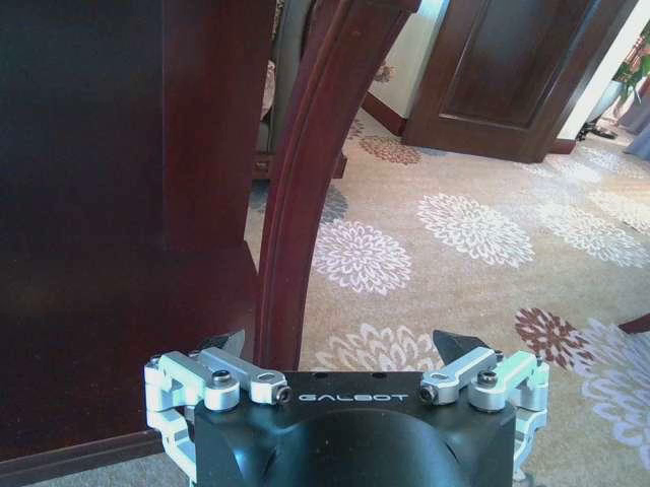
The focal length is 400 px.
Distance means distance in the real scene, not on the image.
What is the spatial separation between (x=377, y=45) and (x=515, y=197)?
5.263 ft

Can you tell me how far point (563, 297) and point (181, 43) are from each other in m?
1.23

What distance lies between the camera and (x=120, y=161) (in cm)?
73.4

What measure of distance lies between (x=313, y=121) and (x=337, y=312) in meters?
0.61

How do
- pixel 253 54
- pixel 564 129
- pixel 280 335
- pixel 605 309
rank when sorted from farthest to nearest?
pixel 564 129 > pixel 605 309 > pixel 253 54 > pixel 280 335

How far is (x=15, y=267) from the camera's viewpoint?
0.73 m

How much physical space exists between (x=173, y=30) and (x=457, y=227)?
109.6 cm

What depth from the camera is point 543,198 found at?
5.930 feet

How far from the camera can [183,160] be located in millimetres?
773

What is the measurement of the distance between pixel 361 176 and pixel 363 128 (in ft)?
1.76

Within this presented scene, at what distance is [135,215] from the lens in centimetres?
80.4

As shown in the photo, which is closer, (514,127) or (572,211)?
(572,211)

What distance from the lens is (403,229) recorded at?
1321 millimetres

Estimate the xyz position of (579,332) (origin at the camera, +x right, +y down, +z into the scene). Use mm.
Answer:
(718, 243, 1099)

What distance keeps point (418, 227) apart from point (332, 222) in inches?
12.13

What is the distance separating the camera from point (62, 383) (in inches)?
24.17

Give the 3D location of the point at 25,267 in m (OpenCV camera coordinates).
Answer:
(-0.558, 0.042, 0.742)

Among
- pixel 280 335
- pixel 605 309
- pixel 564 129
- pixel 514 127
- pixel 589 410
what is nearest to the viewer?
pixel 280 335

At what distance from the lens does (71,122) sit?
0.66 meters

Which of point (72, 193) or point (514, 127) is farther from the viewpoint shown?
point (514, 127)

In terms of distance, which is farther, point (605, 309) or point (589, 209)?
point (589, 209)

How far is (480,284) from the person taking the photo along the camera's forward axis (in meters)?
1.17

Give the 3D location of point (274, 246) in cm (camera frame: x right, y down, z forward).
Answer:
(-6.1, 0.1, 52.3)
